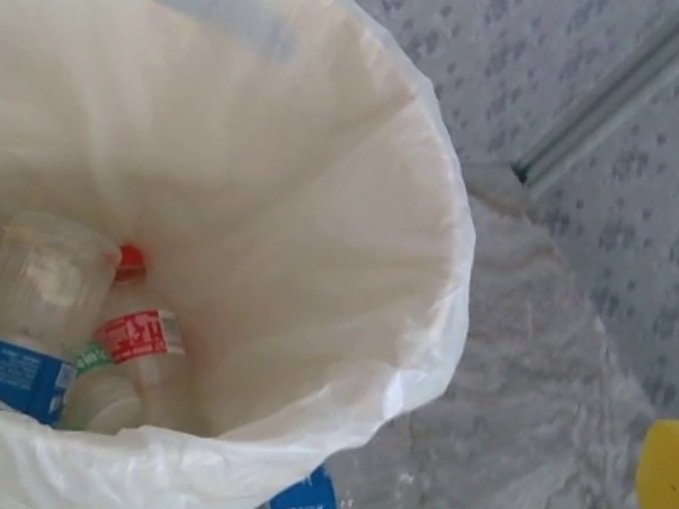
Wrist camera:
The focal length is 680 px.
Would pushing the blue label at pixel (12, 375) toward the red label at pixel (138, 335) send it rightward in this image?

Yes.

If the arm is centered on the red label at pixel (138, 335) and needs to be centered on the blue label at pixel (12, 375), does it move right or left in the camera view?

Left.

